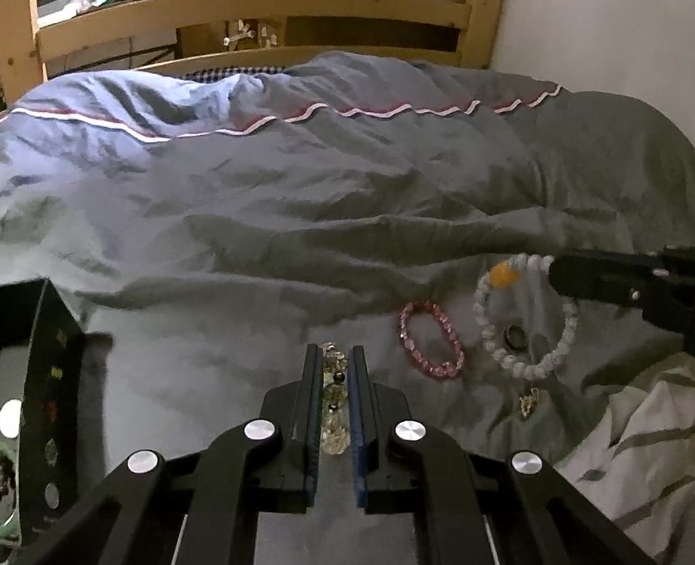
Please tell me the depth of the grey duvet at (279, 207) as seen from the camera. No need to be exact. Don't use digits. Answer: three hundred twenty-three millimetres
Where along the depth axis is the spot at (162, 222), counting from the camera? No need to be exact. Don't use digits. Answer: three hundred five millimetres
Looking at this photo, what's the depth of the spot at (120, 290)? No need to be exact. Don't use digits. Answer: two hundred forty-one millimetres
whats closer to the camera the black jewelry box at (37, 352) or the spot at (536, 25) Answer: the black jewelry box at (37, 352)
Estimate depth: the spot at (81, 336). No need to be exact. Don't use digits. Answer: two hundred thirty-two millimetres
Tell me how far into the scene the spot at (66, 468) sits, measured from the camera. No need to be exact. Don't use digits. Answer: one hundred sixty millimetres
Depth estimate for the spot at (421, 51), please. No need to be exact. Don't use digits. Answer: seven hundred ninety-one millimetres
